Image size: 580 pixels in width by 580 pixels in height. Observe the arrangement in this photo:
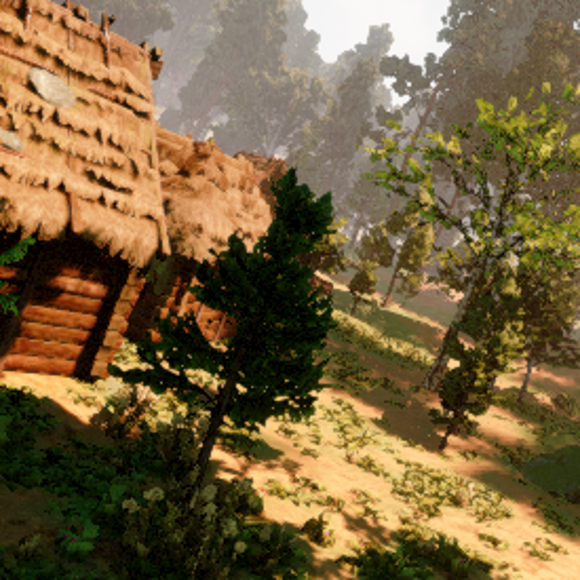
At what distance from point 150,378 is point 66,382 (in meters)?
4.43

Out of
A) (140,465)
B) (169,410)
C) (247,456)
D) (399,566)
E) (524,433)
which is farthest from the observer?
(524,433)

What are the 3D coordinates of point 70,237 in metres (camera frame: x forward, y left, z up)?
(15.11, 4.29, 1.15)

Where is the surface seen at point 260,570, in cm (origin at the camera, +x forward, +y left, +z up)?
(1141, 33, -440)

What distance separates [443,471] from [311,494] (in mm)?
6227

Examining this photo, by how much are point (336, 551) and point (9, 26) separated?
43.5ft

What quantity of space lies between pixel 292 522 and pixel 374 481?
4.19 m

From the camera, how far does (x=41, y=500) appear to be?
11.9 meters

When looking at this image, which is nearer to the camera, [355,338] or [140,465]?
[140,465]

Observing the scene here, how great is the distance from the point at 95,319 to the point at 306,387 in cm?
696

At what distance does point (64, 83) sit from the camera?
54.0 ft

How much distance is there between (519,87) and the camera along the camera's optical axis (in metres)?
60.1

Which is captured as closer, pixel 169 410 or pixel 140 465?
pixel 140 465

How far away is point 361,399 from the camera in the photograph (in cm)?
2594

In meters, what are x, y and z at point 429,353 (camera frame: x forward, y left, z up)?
(39.80, -8.49, -3.74)

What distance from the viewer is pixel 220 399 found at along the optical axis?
41.1 feet

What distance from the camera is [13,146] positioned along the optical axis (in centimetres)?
1498

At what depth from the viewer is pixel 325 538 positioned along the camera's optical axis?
13.2 metres

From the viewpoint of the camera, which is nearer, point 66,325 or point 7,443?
point 7,443

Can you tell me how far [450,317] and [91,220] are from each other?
50411 millimetres

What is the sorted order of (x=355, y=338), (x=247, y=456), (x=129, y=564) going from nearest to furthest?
(x=129, y=564) → (x=247, y=456) → (x=355, y=338)

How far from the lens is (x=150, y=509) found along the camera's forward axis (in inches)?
431

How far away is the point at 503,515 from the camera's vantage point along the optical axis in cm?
1774
